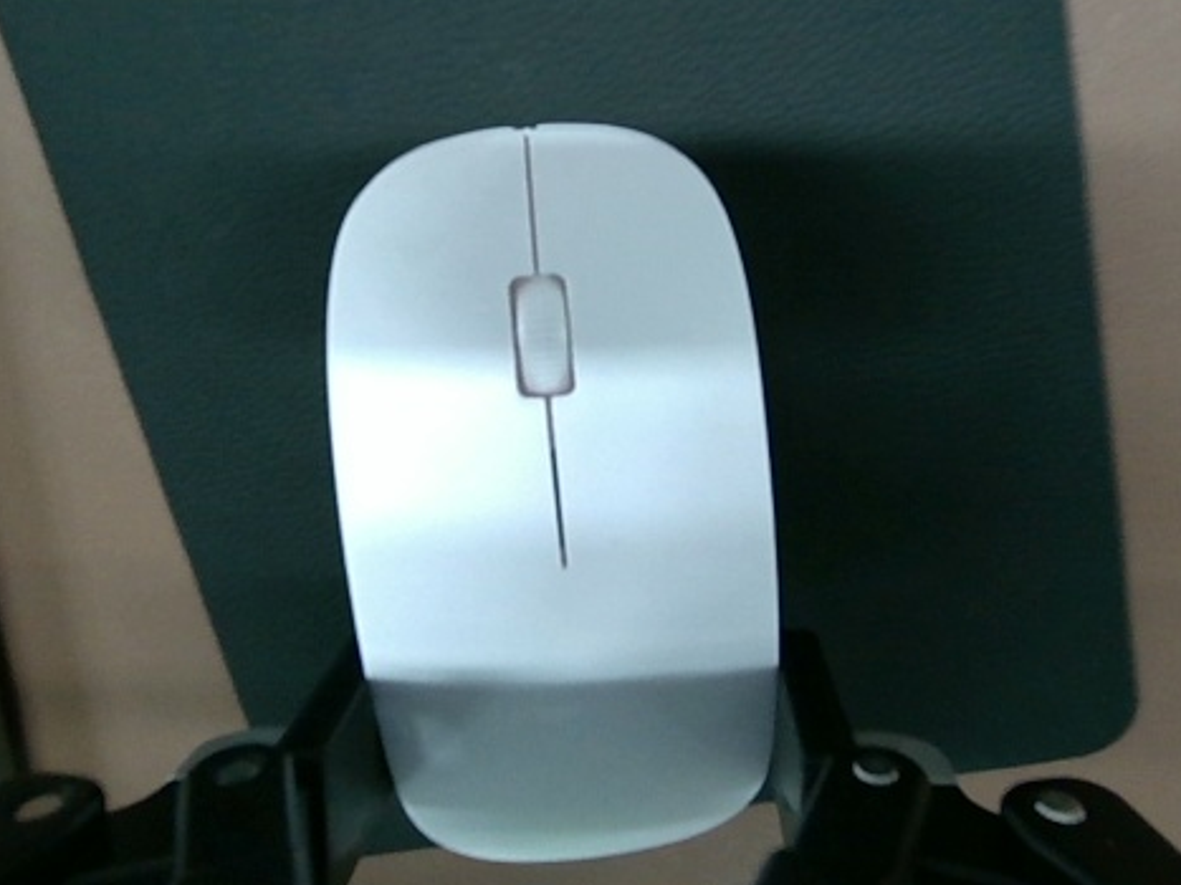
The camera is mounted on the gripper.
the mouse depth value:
12.1 cm
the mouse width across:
5.4 cm
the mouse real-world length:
9.9 cm
